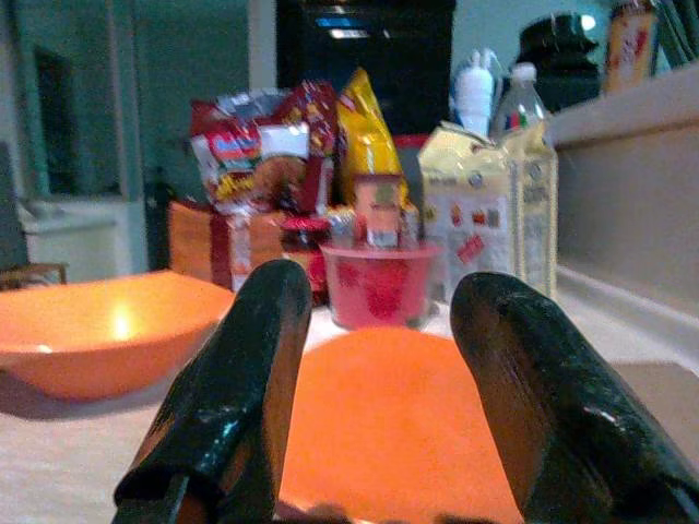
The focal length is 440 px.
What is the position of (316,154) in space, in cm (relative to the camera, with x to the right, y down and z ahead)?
(-4.2, -12.5, 55.2)

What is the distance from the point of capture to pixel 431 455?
0.23m

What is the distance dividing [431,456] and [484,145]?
0.41 m

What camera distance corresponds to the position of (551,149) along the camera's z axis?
0.47 meters

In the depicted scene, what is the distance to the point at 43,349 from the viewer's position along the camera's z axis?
24.1 centimetres

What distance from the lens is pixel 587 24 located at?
0.95 meters

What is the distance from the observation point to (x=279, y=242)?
1.866ft

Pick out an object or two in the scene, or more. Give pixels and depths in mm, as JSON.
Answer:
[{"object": "plate", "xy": [392, 427], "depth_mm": 253}]

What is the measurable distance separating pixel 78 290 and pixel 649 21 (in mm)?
687

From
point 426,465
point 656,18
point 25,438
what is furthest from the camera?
point 656,18

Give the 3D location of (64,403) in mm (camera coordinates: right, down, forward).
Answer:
(-191, 100, 296)

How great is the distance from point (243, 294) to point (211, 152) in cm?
53.2

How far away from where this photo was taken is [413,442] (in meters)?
0.24

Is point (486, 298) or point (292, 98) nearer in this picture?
point (486, 298)

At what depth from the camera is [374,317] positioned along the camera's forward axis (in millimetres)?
446

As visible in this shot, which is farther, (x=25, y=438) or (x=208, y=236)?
(x=208, y=236)

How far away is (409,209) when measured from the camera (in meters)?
0.52

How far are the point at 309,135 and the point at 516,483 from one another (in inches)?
20.14
